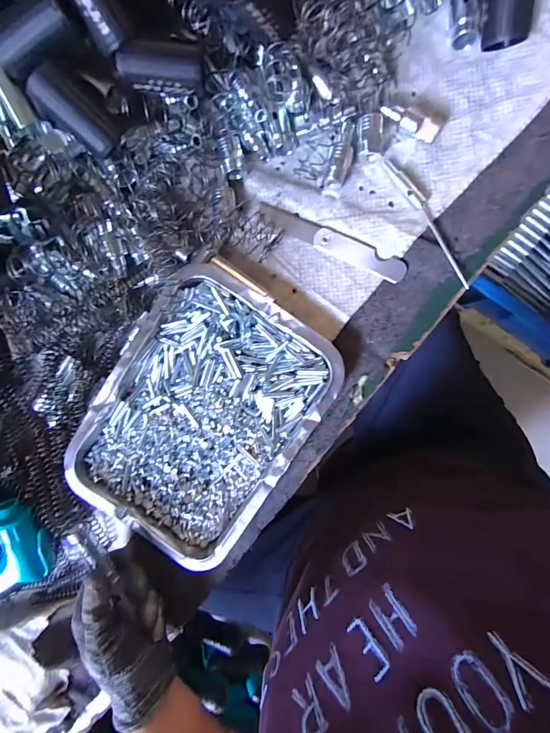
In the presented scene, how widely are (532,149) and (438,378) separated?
0.269 meters

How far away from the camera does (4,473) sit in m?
0.395

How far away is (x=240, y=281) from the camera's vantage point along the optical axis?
12.86 inches

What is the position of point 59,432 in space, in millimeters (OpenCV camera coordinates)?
(-218, 66, 366)

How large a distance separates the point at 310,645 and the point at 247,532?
123mm

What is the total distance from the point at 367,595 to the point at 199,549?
0.175 m

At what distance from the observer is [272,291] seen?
346 millimetres

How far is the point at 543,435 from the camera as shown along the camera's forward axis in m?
0.930

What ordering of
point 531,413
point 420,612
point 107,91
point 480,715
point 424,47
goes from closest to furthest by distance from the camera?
point 480,715 < point 420,612 < point 107,91 < point 424,47 < point 531,413

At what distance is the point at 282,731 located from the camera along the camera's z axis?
24.2 centimetres

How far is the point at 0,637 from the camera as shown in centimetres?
39.1

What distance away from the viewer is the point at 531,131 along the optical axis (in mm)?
307

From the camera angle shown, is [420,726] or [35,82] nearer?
[420,726]

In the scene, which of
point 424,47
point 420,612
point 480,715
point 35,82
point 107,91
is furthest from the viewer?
point 424,47

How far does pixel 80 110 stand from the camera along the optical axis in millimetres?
270

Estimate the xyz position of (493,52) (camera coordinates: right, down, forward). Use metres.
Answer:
(0.184, -0.265, 0.306)

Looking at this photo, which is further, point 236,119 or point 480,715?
point 236,119

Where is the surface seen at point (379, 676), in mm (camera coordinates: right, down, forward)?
(64, 189, 221)

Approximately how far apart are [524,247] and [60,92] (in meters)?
0.558

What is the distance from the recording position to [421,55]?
315 mm

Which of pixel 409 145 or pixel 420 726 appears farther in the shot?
pixel 409 145

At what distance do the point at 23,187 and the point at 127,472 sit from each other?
27.8cm

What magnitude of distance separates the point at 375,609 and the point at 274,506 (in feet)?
0.457
